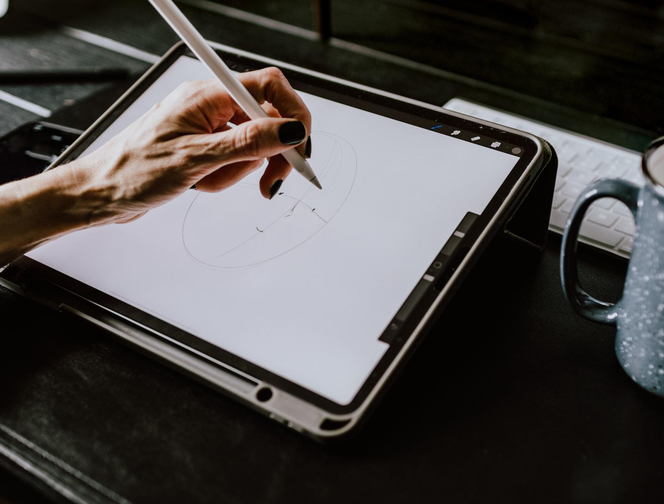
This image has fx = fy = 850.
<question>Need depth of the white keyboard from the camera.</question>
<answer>60.8 centimetres</answer>
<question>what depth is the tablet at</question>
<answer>53.5 centimetres</answer>
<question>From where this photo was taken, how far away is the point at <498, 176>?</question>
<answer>52.5 centimetres</answer>
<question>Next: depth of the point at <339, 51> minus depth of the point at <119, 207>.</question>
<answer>26.7 centimetres</answer>
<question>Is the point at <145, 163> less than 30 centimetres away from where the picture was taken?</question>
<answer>nope</answer>
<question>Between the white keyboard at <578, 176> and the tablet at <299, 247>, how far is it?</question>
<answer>21.6 centimetres</answer>
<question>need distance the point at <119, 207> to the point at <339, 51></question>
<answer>34.5 centimetres</answer>
